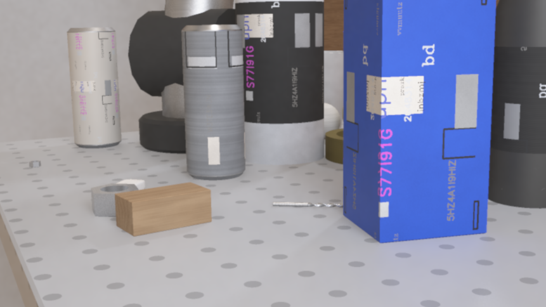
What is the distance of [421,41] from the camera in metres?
0.408

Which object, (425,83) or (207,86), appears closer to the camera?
(425,83)

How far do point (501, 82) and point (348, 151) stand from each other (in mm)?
128

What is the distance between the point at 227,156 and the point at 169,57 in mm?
183

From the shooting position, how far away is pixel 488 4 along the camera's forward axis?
0.415 metres

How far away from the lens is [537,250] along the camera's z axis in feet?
1.340

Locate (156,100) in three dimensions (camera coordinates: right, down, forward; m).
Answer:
(-0.194, -0.089, 1.159)

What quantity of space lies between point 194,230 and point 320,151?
0.260 meters

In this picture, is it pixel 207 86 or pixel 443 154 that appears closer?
pixel 443 154

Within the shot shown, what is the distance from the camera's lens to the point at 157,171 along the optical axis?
0.649 m

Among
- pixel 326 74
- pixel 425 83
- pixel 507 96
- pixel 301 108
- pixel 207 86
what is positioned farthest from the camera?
pixel 326 74

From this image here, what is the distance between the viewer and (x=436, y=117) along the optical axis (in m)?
0.419

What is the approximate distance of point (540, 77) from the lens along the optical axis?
1.584 feet

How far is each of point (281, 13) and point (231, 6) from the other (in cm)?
14.3

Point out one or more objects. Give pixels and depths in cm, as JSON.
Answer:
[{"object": "can", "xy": [214, 101], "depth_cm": 59.1}, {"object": "block", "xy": [162, 208], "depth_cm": 45.5}]

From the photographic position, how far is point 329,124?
79.4 centimetres

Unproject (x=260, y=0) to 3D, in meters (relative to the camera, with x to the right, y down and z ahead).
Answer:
(-0.011, -0.143, 0.646)

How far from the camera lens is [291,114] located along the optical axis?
0.663 metres
